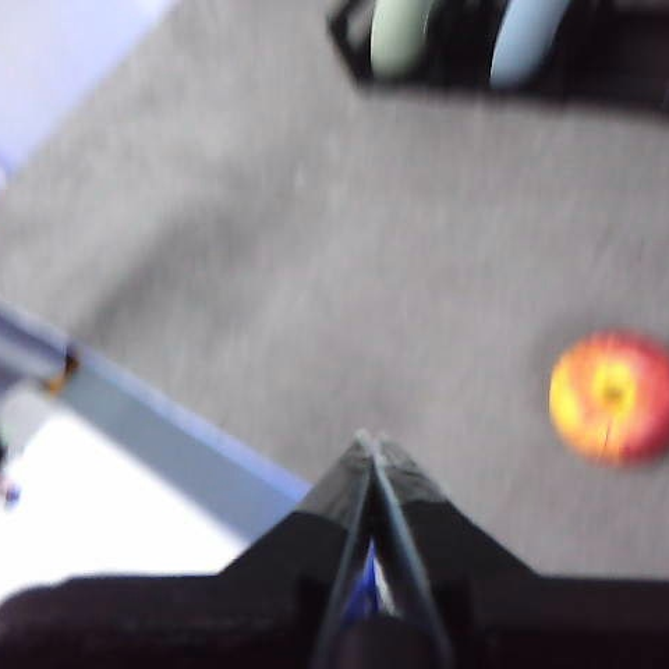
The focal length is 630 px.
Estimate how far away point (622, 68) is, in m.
0.497
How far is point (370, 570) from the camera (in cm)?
11.7
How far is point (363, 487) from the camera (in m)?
0.108
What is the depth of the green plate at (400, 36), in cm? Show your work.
Physical span ≈ 4.7 cm
Opposite edges: (370, 39), (425, 39)
Span in pixels = 425 − 370 = 55 px
Depth = focal length × physical span ÷ span in pixels = 630 × 4.7 ÷ 55 = 53.8 cm
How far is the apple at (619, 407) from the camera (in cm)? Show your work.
Physical span ≈ 6.8 cm
Opposite edges: (619, 332), (619, 462)
Span in pixels = 462 − 332 = 130 px
Depth = focal length × physical span ÷ span in pixels = 630 × 6.8 ÷ 130 = 33.0 cm
